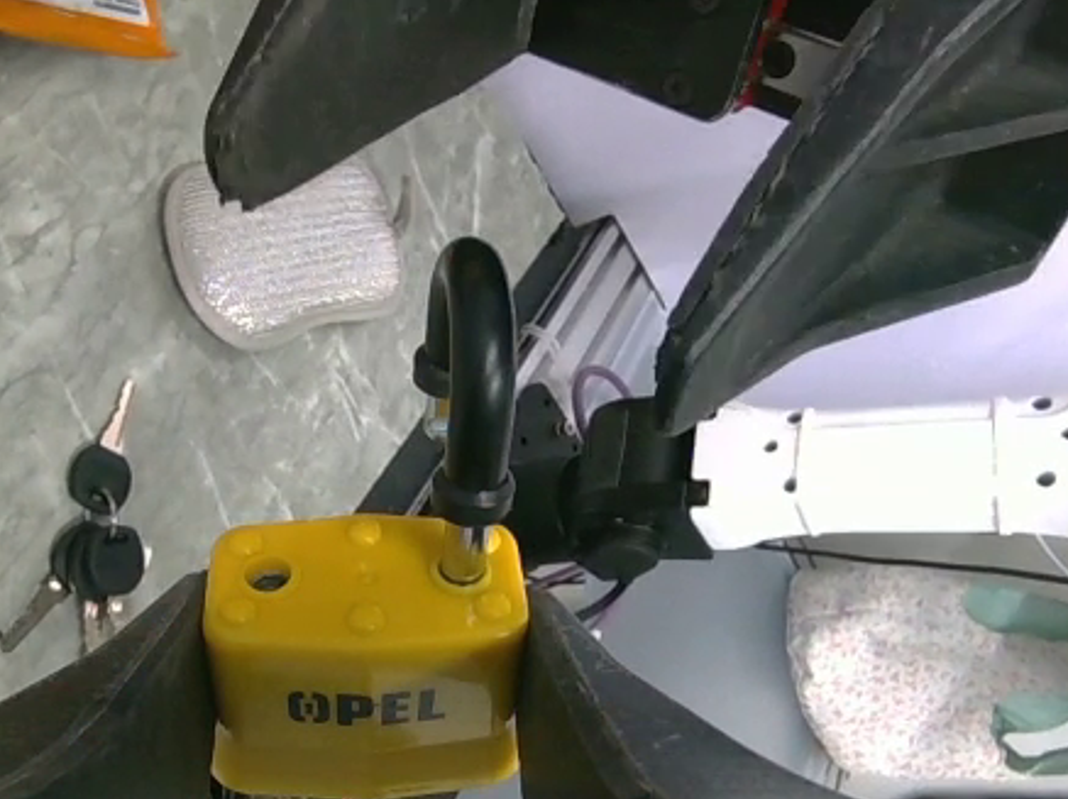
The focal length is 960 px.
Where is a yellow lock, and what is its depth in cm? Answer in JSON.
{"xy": [362, 670], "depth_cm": 12.6}
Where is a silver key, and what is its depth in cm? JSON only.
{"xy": [54, 590], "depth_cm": 38.6}
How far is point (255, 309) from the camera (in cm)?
46.4
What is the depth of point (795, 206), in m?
0.09
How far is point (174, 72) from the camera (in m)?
0.47
